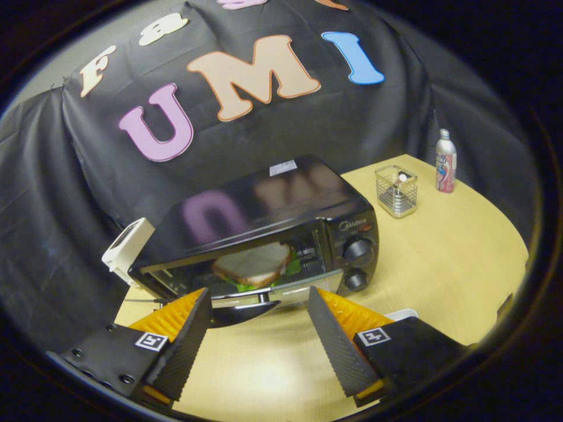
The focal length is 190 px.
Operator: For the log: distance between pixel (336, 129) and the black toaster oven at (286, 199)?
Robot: 0.520 meters
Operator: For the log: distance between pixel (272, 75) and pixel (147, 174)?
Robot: 0.628 meters
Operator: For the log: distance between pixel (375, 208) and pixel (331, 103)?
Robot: 0.423 meters
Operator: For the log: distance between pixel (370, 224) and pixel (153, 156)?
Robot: 0.743 meters
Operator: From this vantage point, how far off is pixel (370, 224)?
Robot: 0.192 meters
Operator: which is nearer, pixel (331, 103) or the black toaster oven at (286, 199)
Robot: the black toaster oven at (286, 199)
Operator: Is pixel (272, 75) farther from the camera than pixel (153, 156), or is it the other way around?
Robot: pixel (153, 156)
